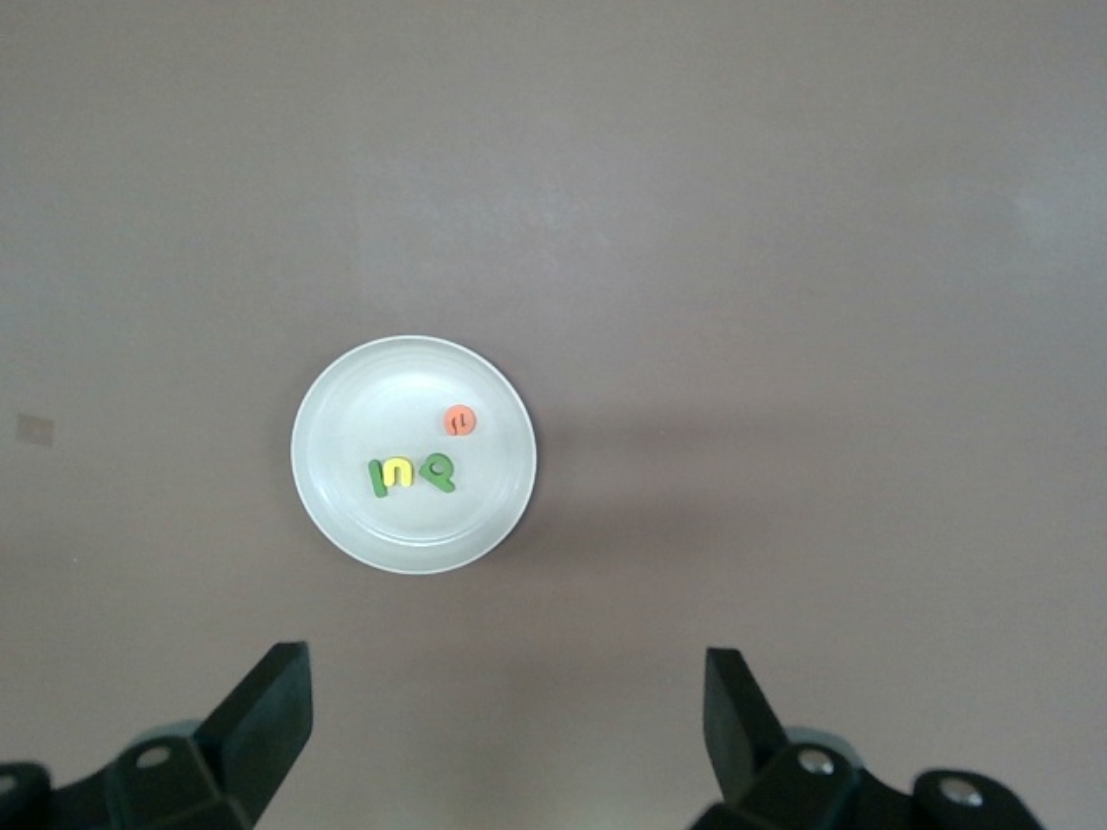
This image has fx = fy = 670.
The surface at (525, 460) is 0.016m above the table.
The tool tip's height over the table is 0.405m.
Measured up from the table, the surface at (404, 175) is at 0.000m.
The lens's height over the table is 0.559m.
